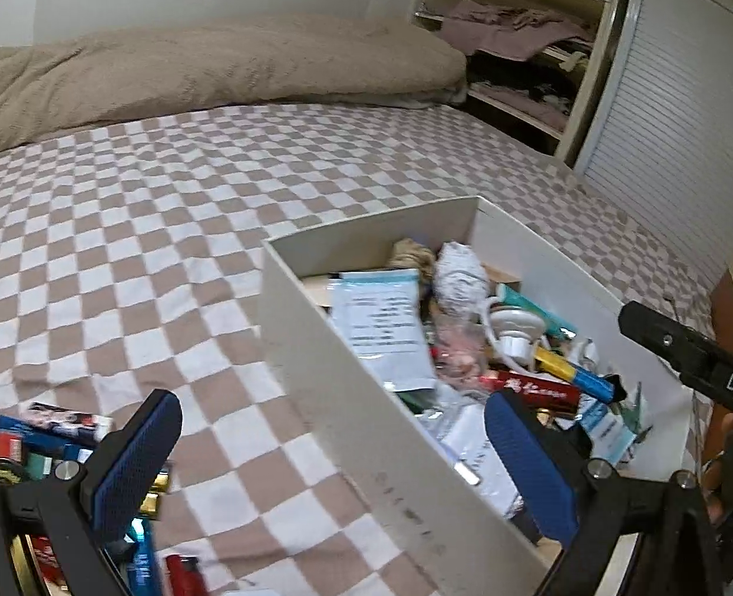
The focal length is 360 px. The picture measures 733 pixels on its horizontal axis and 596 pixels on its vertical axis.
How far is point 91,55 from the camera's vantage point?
1.701 feet

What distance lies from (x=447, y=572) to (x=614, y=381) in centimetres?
19.6

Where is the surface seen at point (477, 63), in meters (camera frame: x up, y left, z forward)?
(0.912, -0.464, 1.166)

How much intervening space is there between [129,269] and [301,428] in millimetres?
245

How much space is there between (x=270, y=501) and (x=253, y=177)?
0.463 meters

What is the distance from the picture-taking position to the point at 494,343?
25.4 cm

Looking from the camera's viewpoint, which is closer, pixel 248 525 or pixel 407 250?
pixel 248 525

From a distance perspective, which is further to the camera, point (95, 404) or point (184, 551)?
point (95, 404)

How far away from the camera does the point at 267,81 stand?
73.5cm

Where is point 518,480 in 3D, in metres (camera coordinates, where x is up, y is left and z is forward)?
(-0.050, -0.043, 0.085)

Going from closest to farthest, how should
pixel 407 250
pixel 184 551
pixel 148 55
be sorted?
pixel 184 551 → pixel 407 250 → pixel 148 55

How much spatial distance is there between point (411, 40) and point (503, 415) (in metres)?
1.296

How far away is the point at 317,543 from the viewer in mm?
191

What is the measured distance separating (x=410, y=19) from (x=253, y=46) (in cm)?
87.8

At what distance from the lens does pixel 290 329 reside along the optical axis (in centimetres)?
22.9

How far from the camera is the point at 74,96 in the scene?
0.502 metres

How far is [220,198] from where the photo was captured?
1.495 ft

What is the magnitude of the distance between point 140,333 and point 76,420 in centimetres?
10.3

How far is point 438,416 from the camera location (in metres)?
0.217

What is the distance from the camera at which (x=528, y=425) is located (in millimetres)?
87

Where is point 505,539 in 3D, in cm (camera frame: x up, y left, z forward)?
(-10.5, -6.3, 12.4)

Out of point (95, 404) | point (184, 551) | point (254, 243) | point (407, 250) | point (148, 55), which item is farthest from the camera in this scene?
point (148, 55)

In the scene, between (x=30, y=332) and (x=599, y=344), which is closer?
(x=30, y=332)
